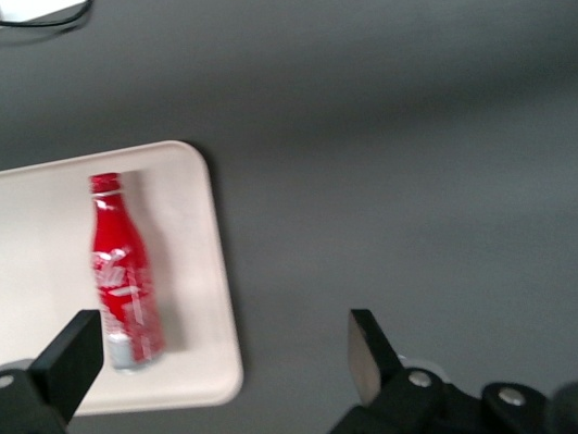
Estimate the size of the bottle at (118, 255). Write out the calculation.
Physical size ≈ 18.9 cm
Opposite edges: (103, 174), (140, 368)
Apparent size = sqrt((140 - 103)^2 + (368 - 174)^2) = 197 px
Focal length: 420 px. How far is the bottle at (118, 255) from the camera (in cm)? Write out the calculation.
Depth = focal length * physical size / apparent size = 420 * 18.9 / 197 = 40.3 cm
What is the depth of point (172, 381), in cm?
43.6
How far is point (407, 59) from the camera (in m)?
0.39
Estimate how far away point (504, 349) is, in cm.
39.3
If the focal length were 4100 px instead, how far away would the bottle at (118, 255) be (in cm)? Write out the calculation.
Depth = focal length * physical size / apparent size = 4100 * 18.9 / 197 = 393.4 cm
